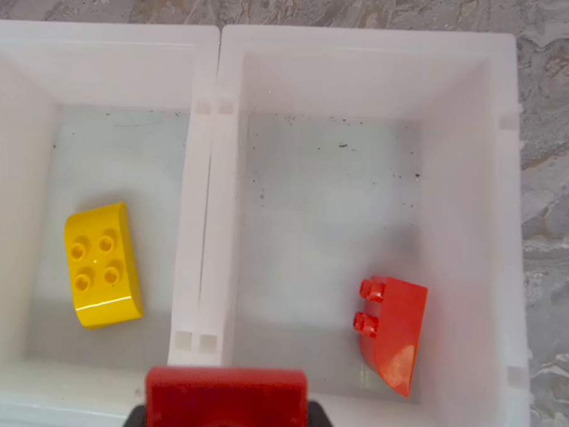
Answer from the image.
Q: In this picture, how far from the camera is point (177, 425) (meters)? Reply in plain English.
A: Somewhere near 0.082 metres.
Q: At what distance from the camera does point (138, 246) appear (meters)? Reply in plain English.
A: 0.239 metres from the camera.
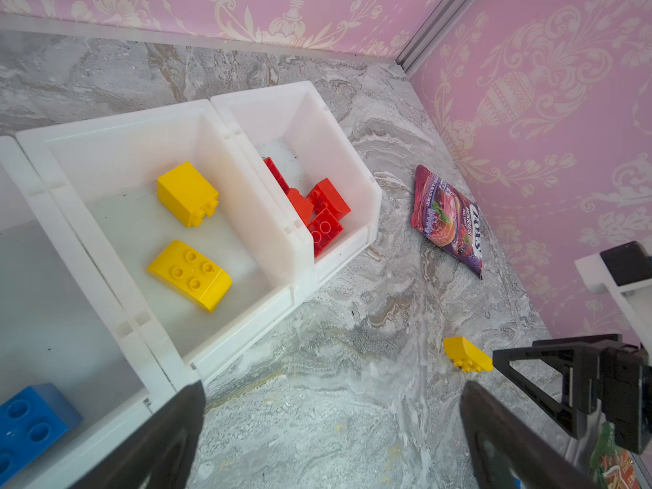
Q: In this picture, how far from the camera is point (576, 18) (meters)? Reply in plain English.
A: Somewhere near 0.415 metres.
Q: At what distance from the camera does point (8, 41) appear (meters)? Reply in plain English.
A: 0.246 metres from the camera.
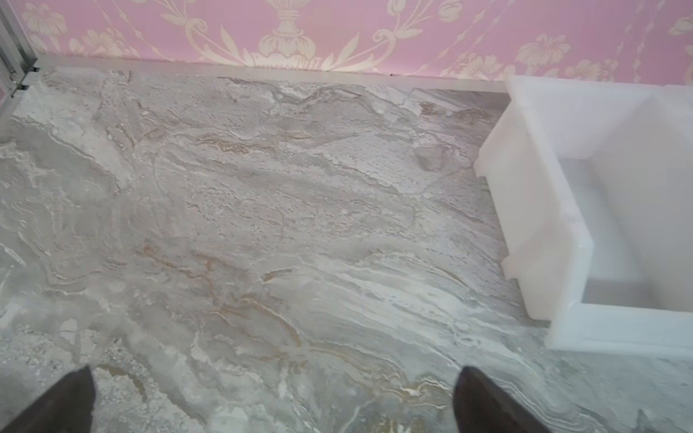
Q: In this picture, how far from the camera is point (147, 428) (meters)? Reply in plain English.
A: Somewhere near 0.220 metres.
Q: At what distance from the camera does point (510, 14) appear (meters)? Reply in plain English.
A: 0.402 metres from the camera.
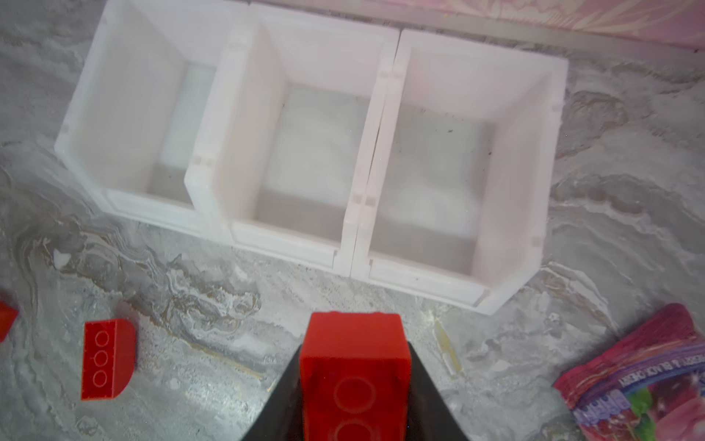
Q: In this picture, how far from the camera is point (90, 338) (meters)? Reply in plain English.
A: Somewhere near 0.229 metres.
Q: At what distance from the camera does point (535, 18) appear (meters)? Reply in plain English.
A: 0.273 metres from the camera.
